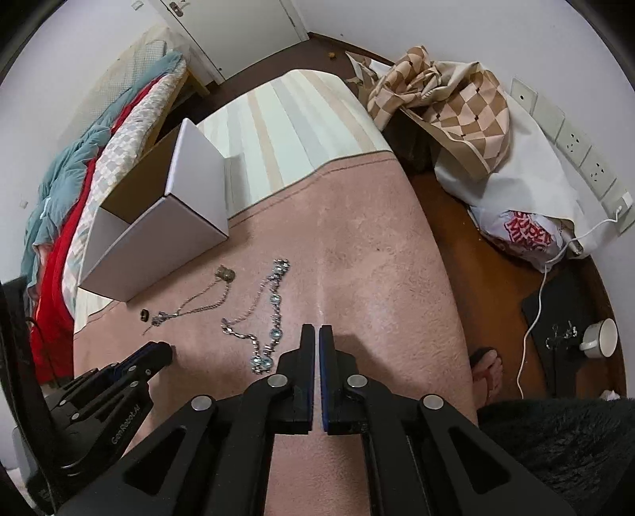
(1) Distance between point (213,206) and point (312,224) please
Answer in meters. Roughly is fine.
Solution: 0.09 m
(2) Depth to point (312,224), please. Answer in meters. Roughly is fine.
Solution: 0.17 m
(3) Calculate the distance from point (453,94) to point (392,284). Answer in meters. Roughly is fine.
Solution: 0.61 m
